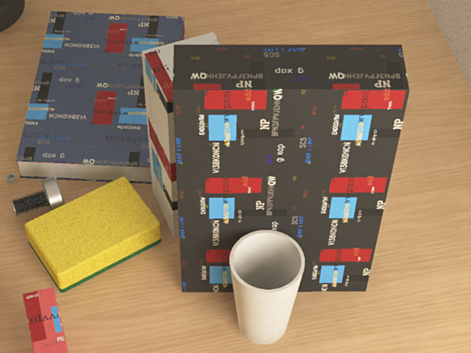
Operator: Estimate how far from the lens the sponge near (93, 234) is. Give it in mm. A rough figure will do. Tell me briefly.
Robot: Roughly 987 millimetres from the viewpoint.
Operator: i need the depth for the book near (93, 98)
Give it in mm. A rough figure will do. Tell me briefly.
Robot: Maybe 1107 millimetres.
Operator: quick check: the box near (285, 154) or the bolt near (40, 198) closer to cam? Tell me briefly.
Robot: The nearer one is the box.
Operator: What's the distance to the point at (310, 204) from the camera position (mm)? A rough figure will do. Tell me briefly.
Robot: Roughly 876 millimetres from the viewpoint.
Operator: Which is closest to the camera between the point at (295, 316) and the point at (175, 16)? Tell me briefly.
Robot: the point at (295, 316)
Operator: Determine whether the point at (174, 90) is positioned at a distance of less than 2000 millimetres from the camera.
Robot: yes
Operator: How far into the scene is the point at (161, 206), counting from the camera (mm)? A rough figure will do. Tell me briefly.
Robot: 1041 millimetres from the camera.
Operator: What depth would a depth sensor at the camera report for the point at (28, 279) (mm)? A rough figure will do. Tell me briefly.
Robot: That's 991 millimetres.
